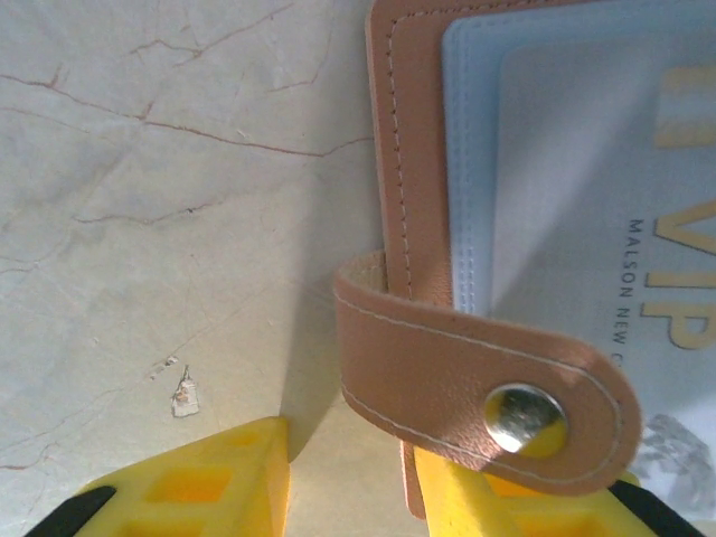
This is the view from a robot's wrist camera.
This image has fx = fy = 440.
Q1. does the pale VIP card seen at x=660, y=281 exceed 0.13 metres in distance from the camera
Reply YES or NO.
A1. NO

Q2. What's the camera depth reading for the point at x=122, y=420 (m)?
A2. 0.089

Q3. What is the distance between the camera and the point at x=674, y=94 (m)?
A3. 0.066

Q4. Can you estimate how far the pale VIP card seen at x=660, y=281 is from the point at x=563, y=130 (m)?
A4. 0.031

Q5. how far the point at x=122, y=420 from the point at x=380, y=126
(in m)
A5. 0.077

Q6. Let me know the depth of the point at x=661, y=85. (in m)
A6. 0.065

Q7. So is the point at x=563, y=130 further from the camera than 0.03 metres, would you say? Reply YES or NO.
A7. YES

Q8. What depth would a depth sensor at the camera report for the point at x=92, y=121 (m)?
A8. 0.072

